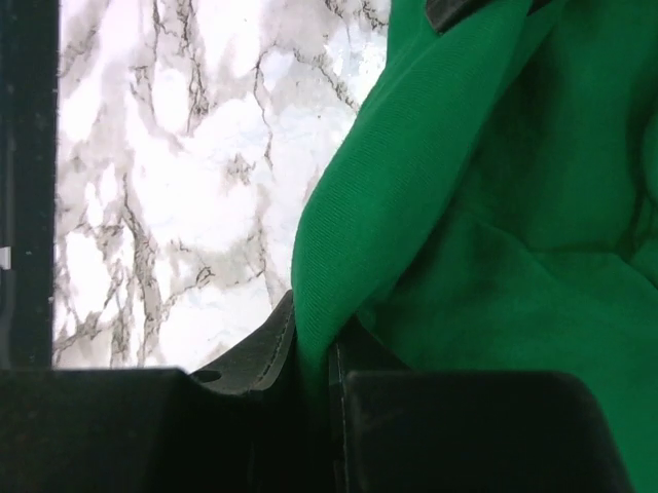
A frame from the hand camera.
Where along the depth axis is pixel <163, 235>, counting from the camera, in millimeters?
229 millimeters
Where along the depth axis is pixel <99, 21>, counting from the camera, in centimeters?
23.6 centimeters
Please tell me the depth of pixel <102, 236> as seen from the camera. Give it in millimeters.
248 millimeters
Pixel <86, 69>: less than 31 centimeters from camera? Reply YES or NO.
YES
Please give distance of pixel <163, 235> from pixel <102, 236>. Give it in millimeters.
50 millimeters
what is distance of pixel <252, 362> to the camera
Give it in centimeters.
8.5 centimeters
